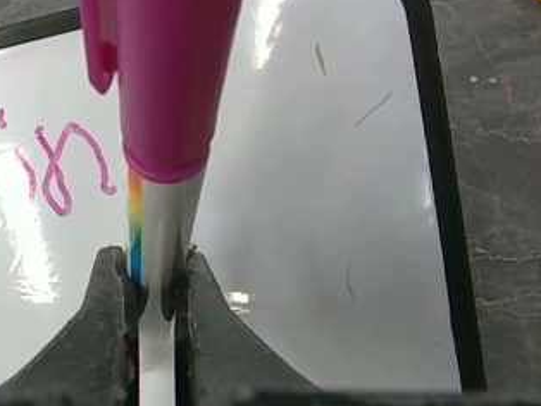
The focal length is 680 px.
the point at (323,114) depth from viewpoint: 17.2 centimeters
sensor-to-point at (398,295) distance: 18.2 centimeters
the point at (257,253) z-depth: 18.2 centimeters
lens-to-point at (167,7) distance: 5.2 centimeters
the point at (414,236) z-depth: 17.8 centimeters
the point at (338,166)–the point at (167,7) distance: 12.6 centimeters
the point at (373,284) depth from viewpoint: 18.2 centimeters
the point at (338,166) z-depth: 17.5 centimeters
